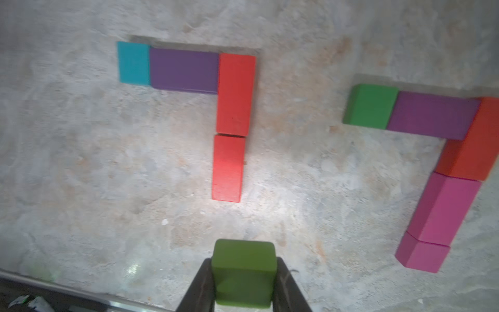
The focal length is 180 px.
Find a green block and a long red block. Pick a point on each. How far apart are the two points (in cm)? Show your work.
Green block: at (243, 260), depth: about 8.1 cm
Long red block: at (236, 73), depth: about 14.6 cm
Offset across the image: about 11.2 cm
Depth offset = 14.6 - 8.1 = 6.5 cm
Total distance = sqrt(offset across the image^2 + depth offset^2) = sqrt(11.2^2 + 6.5^2) = 12.9 cm
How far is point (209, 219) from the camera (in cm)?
20.2
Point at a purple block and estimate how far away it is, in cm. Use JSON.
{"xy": [439, 116], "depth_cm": 13.9}
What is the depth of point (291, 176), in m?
0.179
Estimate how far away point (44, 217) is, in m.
0.225
